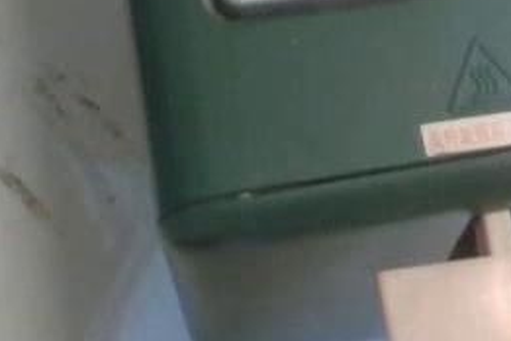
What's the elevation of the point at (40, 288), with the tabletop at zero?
It's 0 millimetres up.
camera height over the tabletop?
It's 362 millimetres up.
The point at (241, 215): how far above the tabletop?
Its height is 157 millimetres.
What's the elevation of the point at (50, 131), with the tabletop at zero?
Its height is 0 millimetres.
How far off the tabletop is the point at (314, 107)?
It's 161 millimetres up.
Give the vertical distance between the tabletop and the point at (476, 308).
It's 146 millimetres up.
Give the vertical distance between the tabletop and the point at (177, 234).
Its height is 152 millimetres.
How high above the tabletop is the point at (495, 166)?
It's 159 millimetres up.
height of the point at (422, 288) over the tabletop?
Its height is 146 millimetres.
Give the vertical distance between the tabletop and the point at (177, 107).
It's 159 millimetres up.
